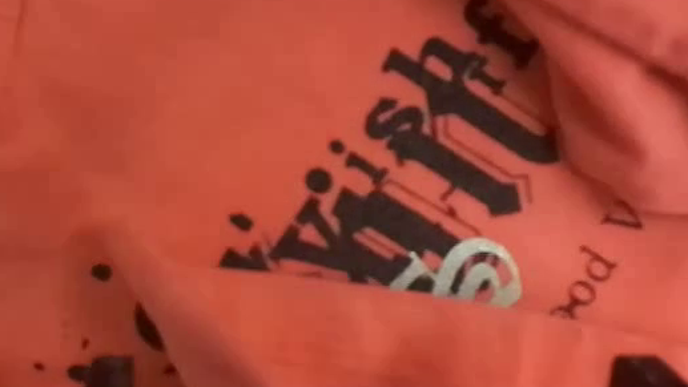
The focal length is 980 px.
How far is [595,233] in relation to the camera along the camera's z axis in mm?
215

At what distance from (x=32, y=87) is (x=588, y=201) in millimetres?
116

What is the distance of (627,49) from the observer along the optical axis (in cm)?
18.7

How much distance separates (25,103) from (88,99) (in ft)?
0.041

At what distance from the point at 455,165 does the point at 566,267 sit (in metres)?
0.033

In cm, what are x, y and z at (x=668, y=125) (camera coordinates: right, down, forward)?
(5.9, -1.2, 19.5)

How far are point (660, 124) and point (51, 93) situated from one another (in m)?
0.116

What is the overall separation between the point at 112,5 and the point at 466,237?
8.6 centimetres

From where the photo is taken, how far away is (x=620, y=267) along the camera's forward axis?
0.217 m

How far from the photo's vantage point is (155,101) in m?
0.195

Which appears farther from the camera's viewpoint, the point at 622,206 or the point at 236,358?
the point at 622,206

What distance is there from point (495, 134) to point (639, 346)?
0.174 feet

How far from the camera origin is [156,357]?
0.639 feet

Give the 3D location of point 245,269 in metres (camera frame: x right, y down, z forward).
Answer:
(-0.020, 0.016, 0.199)

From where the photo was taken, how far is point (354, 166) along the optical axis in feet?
0.664

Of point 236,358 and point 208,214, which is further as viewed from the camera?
point 208,214

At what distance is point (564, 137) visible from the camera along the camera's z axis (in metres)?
0.206

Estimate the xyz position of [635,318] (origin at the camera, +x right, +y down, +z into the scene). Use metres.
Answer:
(0.061, 0.027, 0.219)

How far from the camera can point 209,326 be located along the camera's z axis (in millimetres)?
173

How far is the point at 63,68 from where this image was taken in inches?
7.50
